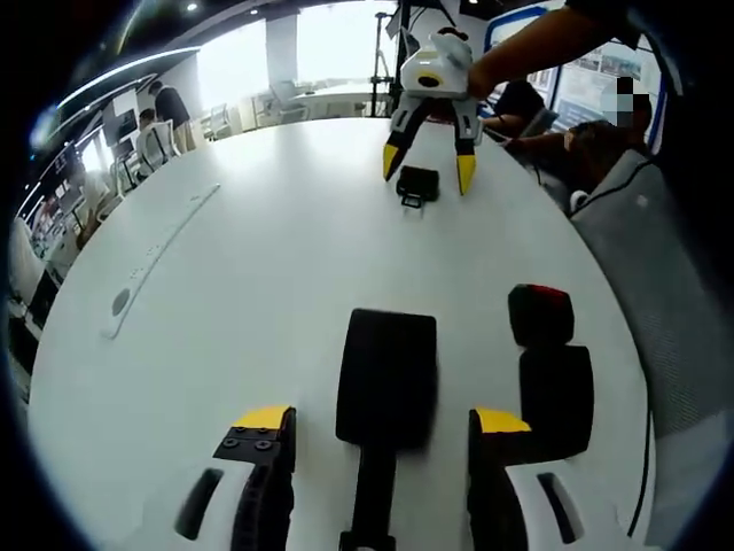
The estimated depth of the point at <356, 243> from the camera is 22.9 cm.
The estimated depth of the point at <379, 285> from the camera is 19.9 cm.
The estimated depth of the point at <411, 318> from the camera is 14.4 cm.
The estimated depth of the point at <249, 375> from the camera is 14.8 cm.
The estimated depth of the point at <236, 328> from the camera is 16.9 cm.
